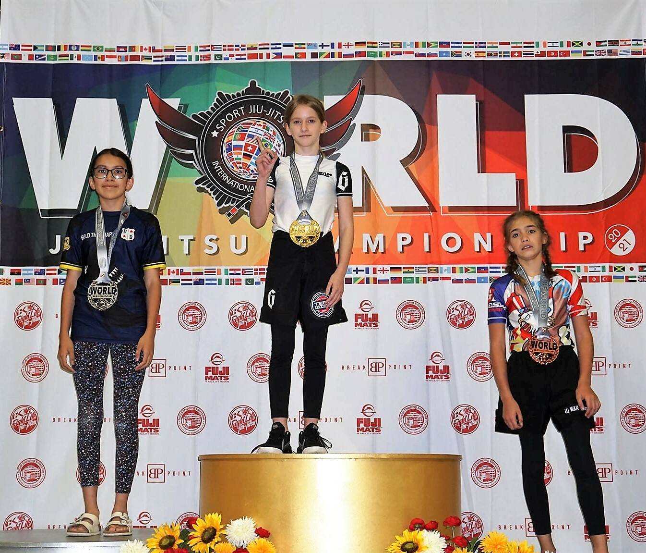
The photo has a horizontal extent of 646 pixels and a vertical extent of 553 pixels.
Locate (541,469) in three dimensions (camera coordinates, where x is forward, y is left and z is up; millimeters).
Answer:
(3014, -849, -749)

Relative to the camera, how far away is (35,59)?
3.93 metres

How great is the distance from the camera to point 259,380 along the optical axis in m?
3.74

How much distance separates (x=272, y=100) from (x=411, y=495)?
223 centimetres

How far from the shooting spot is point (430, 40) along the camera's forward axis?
13.0 feet

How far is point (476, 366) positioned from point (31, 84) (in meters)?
2.62

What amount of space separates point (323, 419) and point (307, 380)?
75cm

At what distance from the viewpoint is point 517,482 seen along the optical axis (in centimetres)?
365

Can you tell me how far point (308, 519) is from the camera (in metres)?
2.35

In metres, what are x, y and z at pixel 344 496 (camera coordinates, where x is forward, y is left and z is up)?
(2.35, -0.07, -0.67)

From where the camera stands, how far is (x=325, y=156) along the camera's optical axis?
3.84 meters

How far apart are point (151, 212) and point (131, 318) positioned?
0.90 meters

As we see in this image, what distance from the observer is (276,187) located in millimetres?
3227

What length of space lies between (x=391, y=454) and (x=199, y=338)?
1601 mm

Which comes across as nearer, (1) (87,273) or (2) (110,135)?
(1) (87,273)

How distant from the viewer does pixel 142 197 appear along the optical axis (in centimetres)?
385

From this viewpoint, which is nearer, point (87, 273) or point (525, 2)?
point (87, 273)

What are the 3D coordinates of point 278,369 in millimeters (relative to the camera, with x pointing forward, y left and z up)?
(3008, 174, -359)

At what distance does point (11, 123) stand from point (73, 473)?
1747mm

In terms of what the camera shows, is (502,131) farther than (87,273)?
Yes

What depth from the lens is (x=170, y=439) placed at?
12.1 feet
